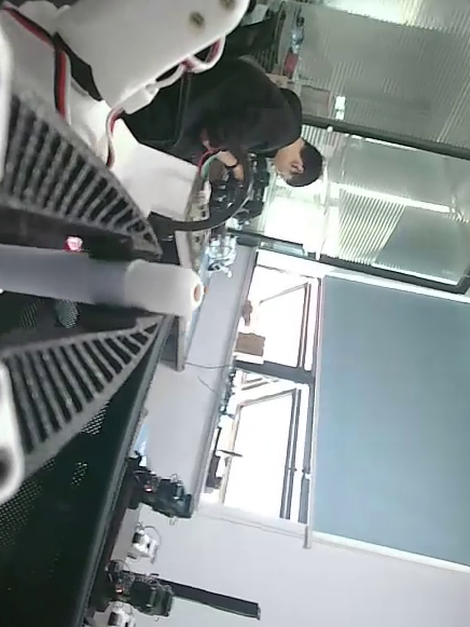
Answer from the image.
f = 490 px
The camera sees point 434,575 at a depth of 179 centimetres.
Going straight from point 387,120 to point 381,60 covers 27 centimetres.
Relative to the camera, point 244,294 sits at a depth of 263 centimetres.
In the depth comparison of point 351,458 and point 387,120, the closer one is point 351,458.
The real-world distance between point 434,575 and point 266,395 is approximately 93 centimetres.
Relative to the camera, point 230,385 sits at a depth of 225 centimetres.
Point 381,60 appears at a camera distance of 229 centimetres.
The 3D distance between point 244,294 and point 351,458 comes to 101 centimetres.
